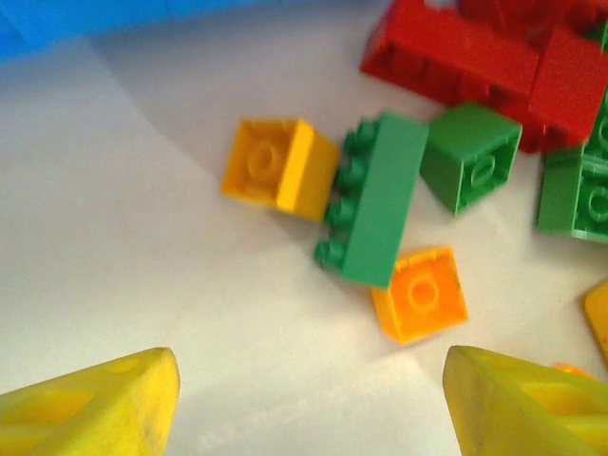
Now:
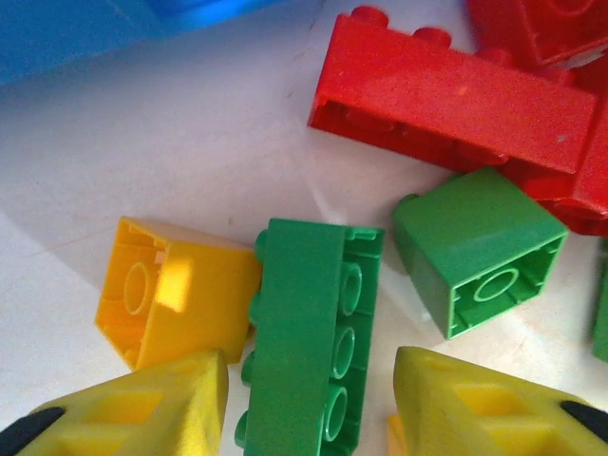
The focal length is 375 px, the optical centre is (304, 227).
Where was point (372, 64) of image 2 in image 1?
[417, 22]
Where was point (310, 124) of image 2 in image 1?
[362, 70]
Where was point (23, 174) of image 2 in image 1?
[160, 90]
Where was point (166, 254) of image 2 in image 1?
[296, 129]
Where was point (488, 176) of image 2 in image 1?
[476, 104]
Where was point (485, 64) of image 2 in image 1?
[479, 28]
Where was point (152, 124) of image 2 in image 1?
[254, 62]
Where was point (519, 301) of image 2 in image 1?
[495, 187]
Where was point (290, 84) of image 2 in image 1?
[347, 42]
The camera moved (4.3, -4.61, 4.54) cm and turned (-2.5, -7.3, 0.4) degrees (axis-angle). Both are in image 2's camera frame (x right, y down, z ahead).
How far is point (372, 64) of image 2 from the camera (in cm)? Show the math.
Match in image 1: (417, 22)
Lens distortion: small
With the camera's turn undone = (417, 22) rotated by (2.5, 7.3, -0.4) degrees = (474, -12)
Parallax in x = 474 − 372 = 102 px
Pixels from centre = 474 − 304 = 170 px
Depth = (focal length × move right − pixels from centre × move ahead) / parallax = (375 × 4.3 − 170 × 4.54) / 102 = (1612.5 − 771.8) / 102 = 840.7 / 102 = 8.2 cm
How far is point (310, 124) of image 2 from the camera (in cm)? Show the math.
Match in image 1: (362, 70)
Lens distortion: small
With the camera's turn undone = (362, 70) rotated by (2.5, 7.3, -0.4) degrees = (413, 45)
Parallax in x = 413 − 310 = 103 px
Pixels from centre = 413 − 304 = 109 px
Depth = (focal length × move right − pixels from centre × move ahead) / parallax = (375 × 4.3 − 109 × 4.54) / 103 = (1612.5 − 494.86) / 103 = 1117.64 / 103 = 10.9 cm
